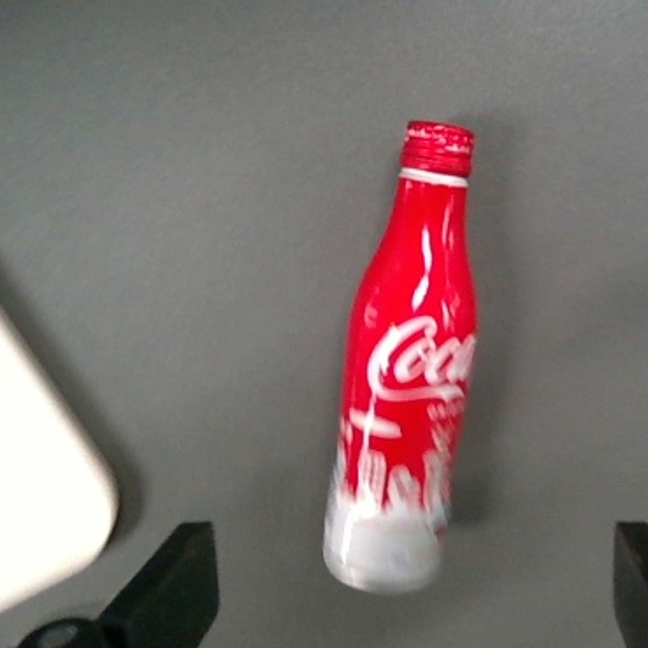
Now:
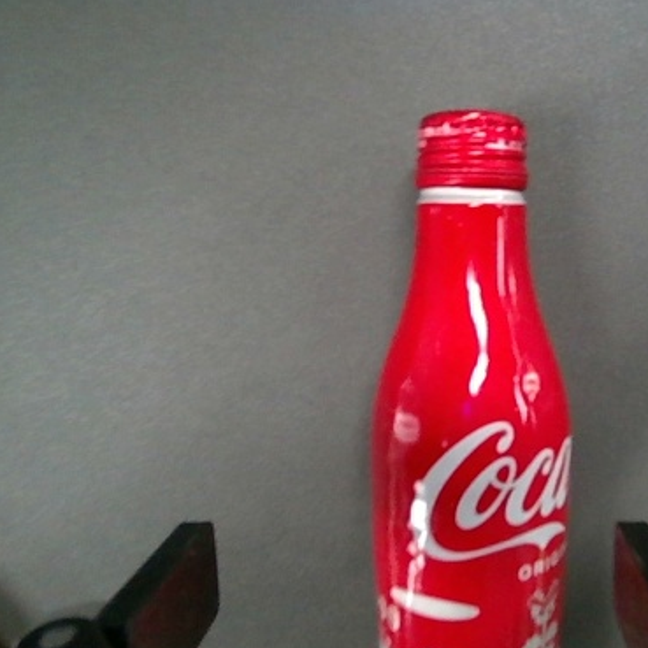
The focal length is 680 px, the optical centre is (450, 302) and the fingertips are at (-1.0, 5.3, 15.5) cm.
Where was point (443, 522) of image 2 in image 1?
[386, 374]
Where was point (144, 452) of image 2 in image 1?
[194, 312]
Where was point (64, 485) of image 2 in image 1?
[136, 328]
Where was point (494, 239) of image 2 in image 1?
[443, 207]
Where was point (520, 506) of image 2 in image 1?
[435, 372]
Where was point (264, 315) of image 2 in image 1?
[287, 232]
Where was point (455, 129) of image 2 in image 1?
[428, 134]
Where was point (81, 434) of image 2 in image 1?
[152, 295]
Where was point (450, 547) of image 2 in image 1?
[388, 391]
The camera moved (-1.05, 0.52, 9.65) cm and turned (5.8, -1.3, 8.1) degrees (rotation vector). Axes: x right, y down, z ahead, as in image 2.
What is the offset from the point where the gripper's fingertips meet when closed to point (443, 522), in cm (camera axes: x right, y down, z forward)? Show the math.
Same point in image 1: (386, 374)
Lens distortion: small
Corrected for the turn = (386, 374) rotated by (-5.8, 1.3, -8.1) degrees = (416, 452)
Parallax in y = 452 − 522 = -70 px
Pixels from centre = 452 − 302 = 150 px
Depth = (focal length × move down − pixels from centre × move ahead) / parallax = (680 × 0.52 − 150 × 9.65) / (-70) = (353.6 − 1447.5) / (-70) = -1093.9 / (-70) = 15.6 cm
Right of the camera = (x − centre x) × depth / focal length = (443 − 450) × 15.6 / 680 = -0.2 cm
Down from the camera = (y − centre y) × depth / focal length = (522 − 302) × 15.6 / 680 = 5.0 cm
Offset = (right, down, depth) − fingertips = (-0.2, 5.0, 15.6) − (-1.0, 5.3, 15.5) = (0.8, -0.3, 0.1) cm
Between the fingers? yes
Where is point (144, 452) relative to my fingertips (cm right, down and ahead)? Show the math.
Same point in image 1: (194, 312)
Lens distortion: small
Corrected for the turn = (194, 312) rotated by (-5.8, 1.3, -8.1) degrees = (218, 416)
Parallax in x = 218 − 144 = 74 px
Pixels from centre = 218 − 450 = -232 px
Depth = (focal length × move right − pixels from centre × move ahead) / parallax = (680 × (-1.05) − (-232) × 9.65) / 74 = (-714 − (-2238.8)) / 74 = 1524.8 / 74 = 20.6 cm
Right of the camera = (x − centre x) × depth / focal length = (144 − 450) × 20.6 / 680 = -9.3 cm
Down from the camera = (y − centre y) × depth / focal length = (452 − 302) × 20.6 / 680 = 4.5 cm
Offset = (right, down, depth) − fingertips = (-9.3, 4.5, 20.6) − (-1.0, 5.3, 15.5) = (-8.3, -0.8, 5.1) cm
Between the fingers? no
